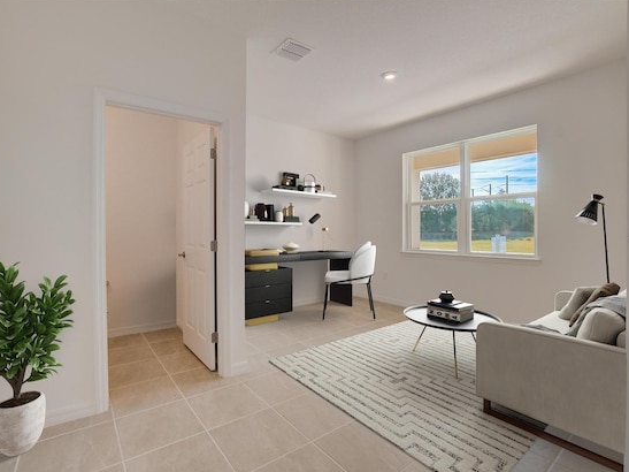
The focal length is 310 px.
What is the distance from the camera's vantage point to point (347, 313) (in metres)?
4.33

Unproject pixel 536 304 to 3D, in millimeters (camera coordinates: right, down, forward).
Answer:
(2462, 761, 3579)

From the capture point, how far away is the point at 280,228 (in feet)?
15.2

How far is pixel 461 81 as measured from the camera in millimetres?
3357

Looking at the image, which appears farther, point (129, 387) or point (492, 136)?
point (492, 136)

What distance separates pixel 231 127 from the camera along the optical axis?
95.9 inches

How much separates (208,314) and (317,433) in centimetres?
126

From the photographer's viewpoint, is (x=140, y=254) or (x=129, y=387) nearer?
(x=129, y=387)

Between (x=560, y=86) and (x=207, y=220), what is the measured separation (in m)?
3.82

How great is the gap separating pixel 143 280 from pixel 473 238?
4.11 metres

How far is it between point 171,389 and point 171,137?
2788mm

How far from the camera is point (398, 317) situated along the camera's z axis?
4.20 m

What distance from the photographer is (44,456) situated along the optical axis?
1533 mm

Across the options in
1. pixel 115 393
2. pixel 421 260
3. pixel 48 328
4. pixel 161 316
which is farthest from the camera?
pixel 421 260

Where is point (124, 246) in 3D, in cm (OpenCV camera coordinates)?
(-210, 12, 341)

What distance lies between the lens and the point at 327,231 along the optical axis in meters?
5.18

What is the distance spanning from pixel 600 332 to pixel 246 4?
9.33 feet

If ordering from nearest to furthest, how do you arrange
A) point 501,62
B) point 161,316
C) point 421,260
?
point 501,62, point 161,316, point 421,260

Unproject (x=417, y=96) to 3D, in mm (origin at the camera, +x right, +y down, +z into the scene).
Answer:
(1206, -1636, 3733)

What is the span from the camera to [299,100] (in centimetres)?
385

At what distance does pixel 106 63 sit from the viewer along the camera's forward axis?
195 centimetres

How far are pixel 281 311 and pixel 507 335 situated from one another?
259 centimetres

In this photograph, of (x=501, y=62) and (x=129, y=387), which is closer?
(x=129, y=387)
